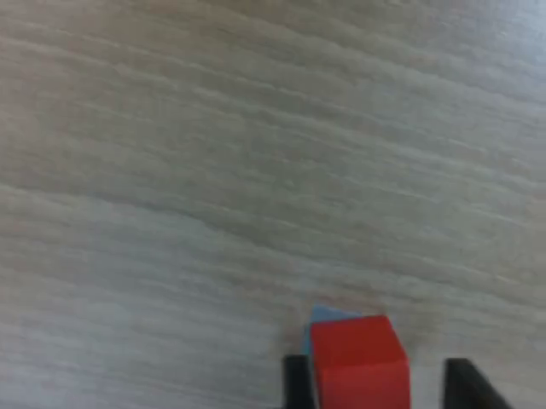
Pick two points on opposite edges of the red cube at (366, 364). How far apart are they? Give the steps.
Actual size: about 2.5 cm
Opposite edges: (315, 370), (407, 360)
Size in pixels = sqrt((407 - 315)^2 + (370 - 360)^2) = 93 px
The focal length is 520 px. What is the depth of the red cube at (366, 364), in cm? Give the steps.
Depth = focal length * actual size / size in pixels = 520 * 2.5 / 93 = 14.0 cm
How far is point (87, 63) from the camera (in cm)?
14.3
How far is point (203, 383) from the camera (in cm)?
17.1
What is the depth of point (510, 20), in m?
0.145
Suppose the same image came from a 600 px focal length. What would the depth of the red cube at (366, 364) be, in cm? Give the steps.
Depth = focal length * actual size / size in pixels = 600 * 2.5 / 93 = 16.1 cm
